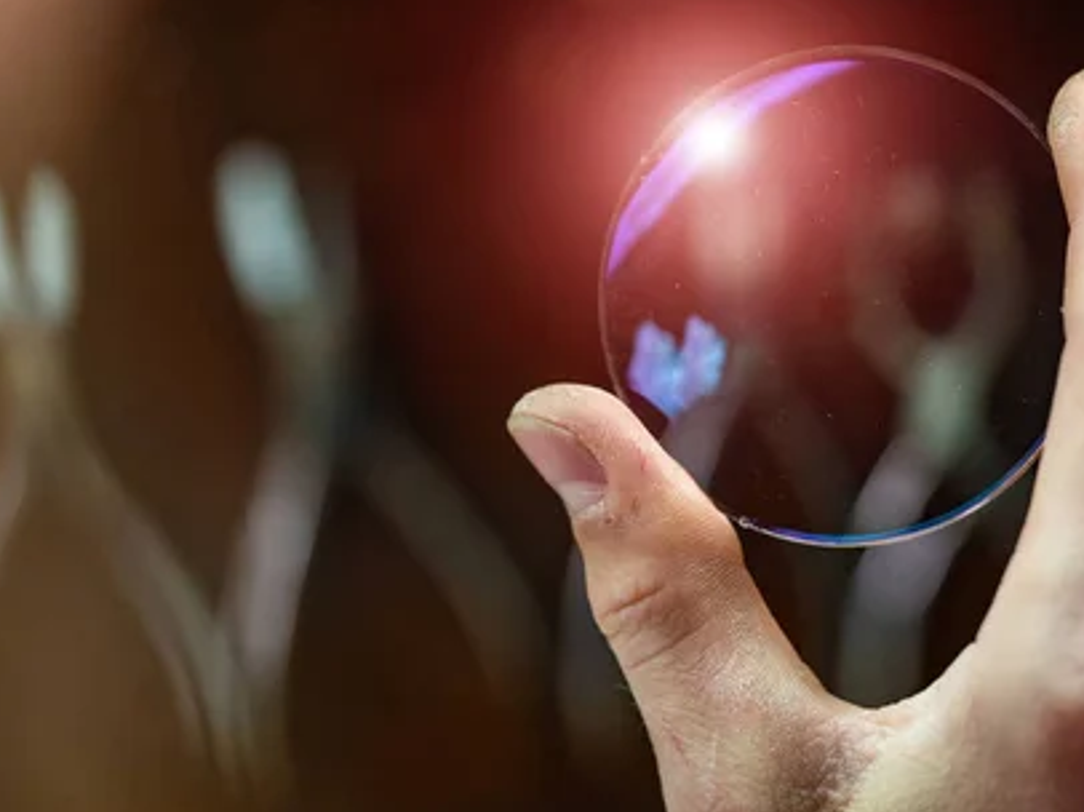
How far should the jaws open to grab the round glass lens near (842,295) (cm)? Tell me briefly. Measured across, the round glass lens near (842,295) comes to 6.9 cm.
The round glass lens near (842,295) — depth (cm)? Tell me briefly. The estimated depth of the round glass lens near (842,295) from the camera is 33.4 cm.
